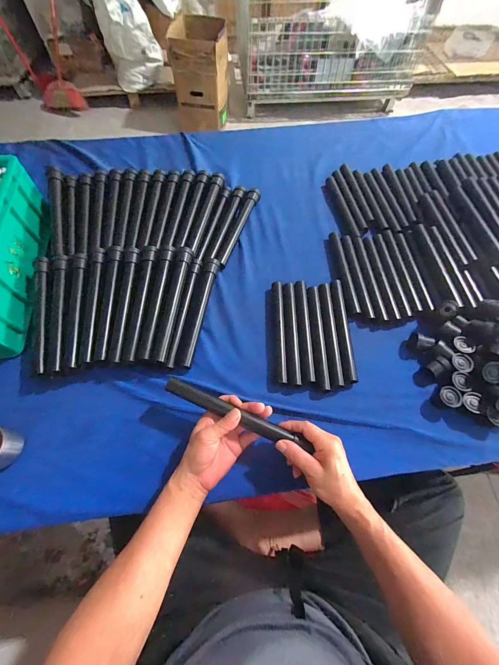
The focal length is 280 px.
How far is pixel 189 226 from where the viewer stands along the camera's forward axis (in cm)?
62.5

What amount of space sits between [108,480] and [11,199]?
1.828 ft

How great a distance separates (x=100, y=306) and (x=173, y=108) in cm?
221.8

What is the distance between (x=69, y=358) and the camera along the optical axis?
0.480 m

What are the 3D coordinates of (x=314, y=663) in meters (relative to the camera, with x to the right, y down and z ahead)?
(0.066, 0.340, 0.284)

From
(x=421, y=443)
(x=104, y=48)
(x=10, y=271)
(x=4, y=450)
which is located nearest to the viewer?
(x=4, y=450)

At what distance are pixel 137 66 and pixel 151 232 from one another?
6.507 ft

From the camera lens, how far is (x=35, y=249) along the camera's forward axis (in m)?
0.599

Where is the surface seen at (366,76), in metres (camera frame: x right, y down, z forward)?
(0.745, -1.626, 1.755)

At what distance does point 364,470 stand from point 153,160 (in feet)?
3.007

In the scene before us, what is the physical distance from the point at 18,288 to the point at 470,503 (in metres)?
1.471

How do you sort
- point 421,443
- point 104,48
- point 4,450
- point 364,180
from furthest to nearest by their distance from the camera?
point 104,48 → point 364,180 → point 421,443 → point 4,450

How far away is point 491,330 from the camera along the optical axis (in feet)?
1.586

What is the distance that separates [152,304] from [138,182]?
1.135 ft

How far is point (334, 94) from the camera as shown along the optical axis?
6.072ft

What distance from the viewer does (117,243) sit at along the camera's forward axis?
23.59 inches

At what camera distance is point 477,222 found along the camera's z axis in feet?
1.985

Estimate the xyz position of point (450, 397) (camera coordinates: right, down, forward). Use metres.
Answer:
(0.339, 0.110, 0.465)

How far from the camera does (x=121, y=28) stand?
162.4 cm

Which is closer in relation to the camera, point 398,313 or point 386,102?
point 398,313

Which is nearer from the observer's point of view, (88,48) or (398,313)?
(398,313)

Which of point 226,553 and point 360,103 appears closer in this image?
point 226,553

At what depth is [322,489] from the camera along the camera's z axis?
0.375 meters
